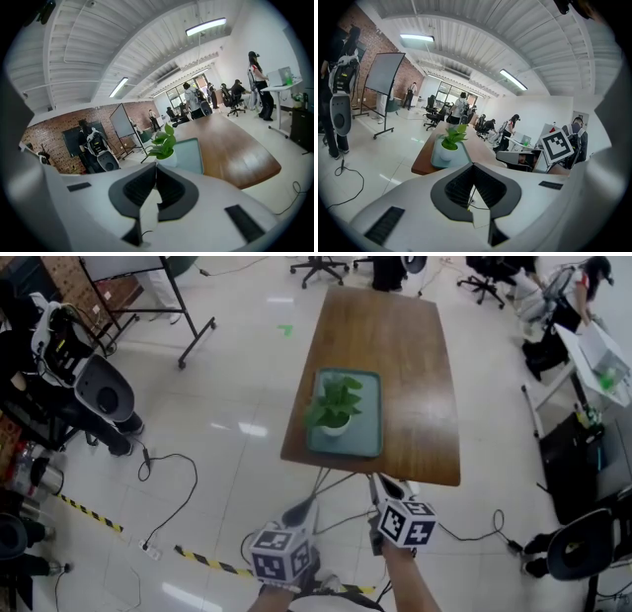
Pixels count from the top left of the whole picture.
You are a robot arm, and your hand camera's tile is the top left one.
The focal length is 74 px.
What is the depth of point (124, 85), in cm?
269.7
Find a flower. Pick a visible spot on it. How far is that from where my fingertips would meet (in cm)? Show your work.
Where the fingertips would meet: pixel (152, 160), depth ≈ 10.7 cm
Flower: pixel (165, 143), depth ≈ 30.5 cm
Ahead = object depth − fingertip depth = 30.5 − 10.7 = 19.8 cm
Right of the fingertips ≈ 4.2 cm
Down from the fingertips ≈ 2.3 cm
Straight-line distance = √(ahead² + right² + down²) = √(19.8² + 4.2² + 2.3²) = 20.4 cm
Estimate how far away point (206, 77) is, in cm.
419.0
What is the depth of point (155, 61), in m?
2.380
